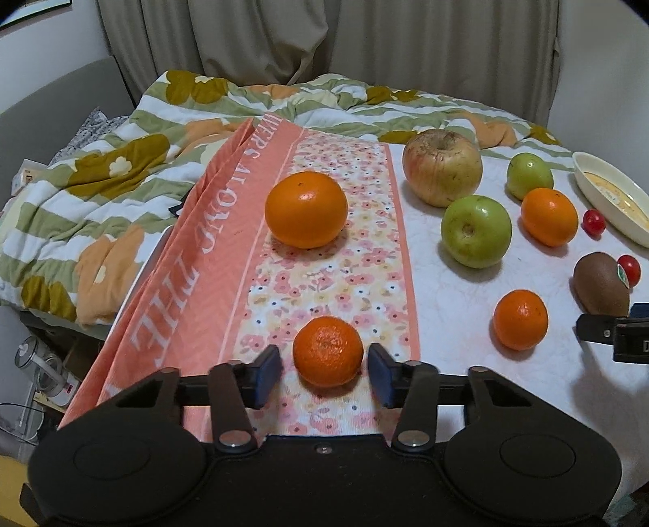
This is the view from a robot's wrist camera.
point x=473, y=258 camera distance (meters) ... 0.186
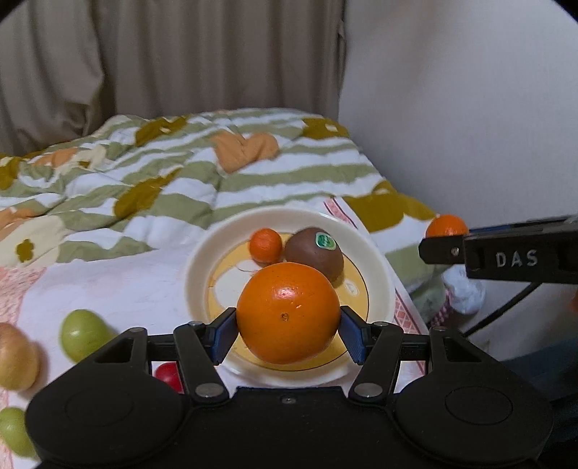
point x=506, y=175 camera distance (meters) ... 0.487
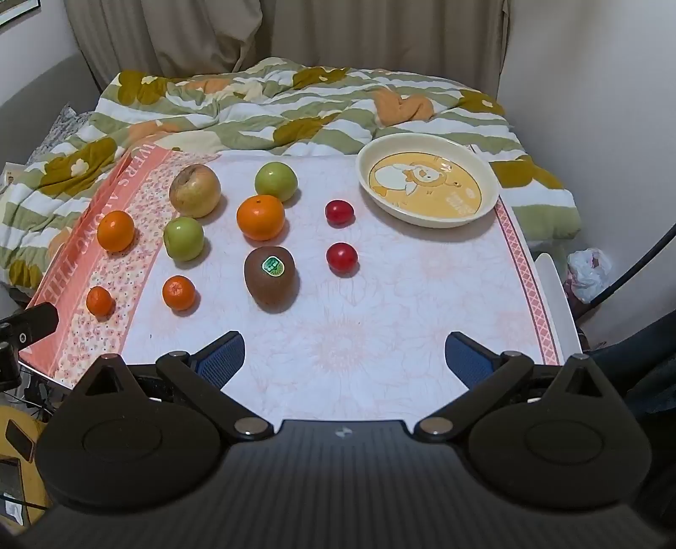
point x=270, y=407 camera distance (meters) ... 0.252
